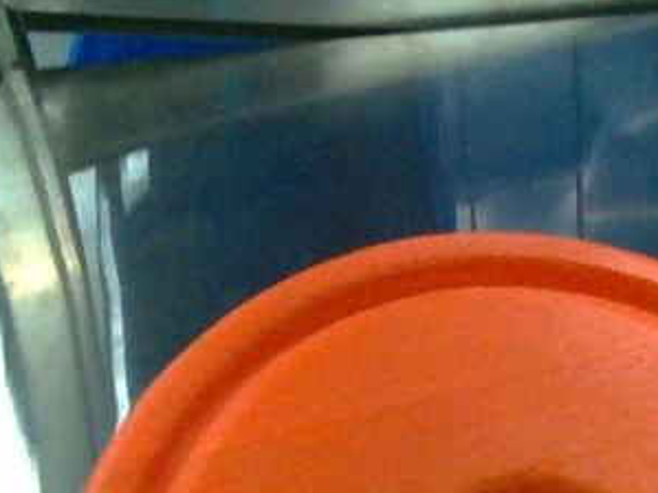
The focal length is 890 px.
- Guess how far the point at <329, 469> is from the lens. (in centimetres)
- approx. 8.2 cm
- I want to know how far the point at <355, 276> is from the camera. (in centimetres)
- approx. 8.9 cm
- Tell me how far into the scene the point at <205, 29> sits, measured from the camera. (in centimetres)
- approx. 61.1 cm
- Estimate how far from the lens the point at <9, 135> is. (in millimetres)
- approx. 518 mm
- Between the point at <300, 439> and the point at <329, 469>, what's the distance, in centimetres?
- approx. 0.4 cm
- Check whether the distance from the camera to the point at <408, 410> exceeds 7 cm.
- yes
